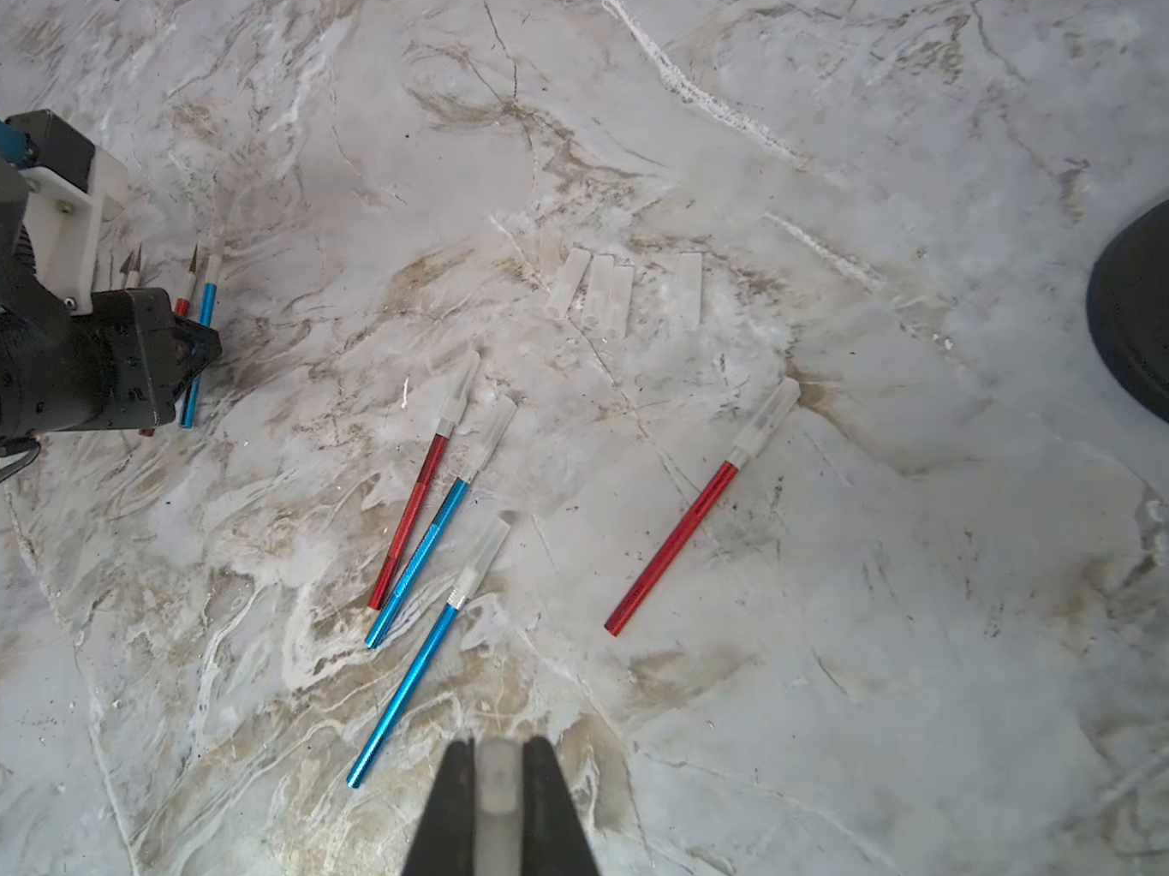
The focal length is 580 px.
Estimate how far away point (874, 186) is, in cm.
30.0
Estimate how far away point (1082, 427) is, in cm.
24.5
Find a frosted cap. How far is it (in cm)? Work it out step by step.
Pixel: (503, 415)
Edge pixels: (464, 479), (511, 398)
Size in the image = sqrt((511 - 464)**2 + (479 - 398)**2) = 94 px
Real size ~ 4.9 cm
Depth = focal length * real size / size in the image = 580 * 4.9 / 94 = 30.2 cm
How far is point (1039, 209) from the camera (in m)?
0.27
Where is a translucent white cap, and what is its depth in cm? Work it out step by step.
Pixel: (748, 443)
Edge pixels: (733, 464), (795, 380)
Size in the image = sqrt((795 - 733)**2 + (464 - 380)**2) = 104 px
Real size ~ 4.7 cm
Depth = focal length * real size / size in the image = 580 * 4.7 / 104 = 26.2 cm
